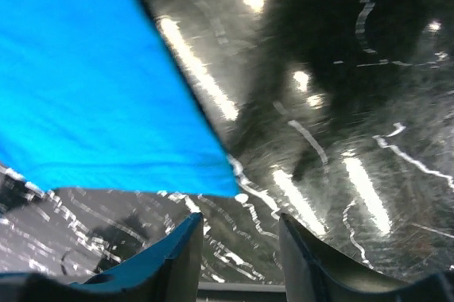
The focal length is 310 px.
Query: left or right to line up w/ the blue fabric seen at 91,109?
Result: left
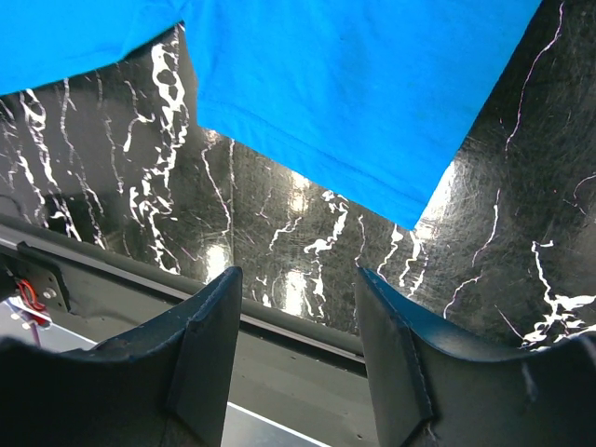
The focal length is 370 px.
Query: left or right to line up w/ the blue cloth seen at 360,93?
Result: right
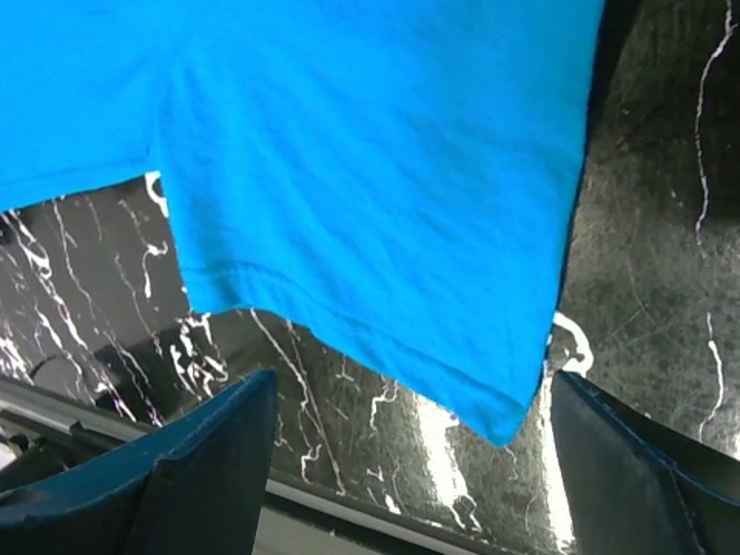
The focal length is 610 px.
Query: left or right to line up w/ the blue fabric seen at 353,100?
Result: left
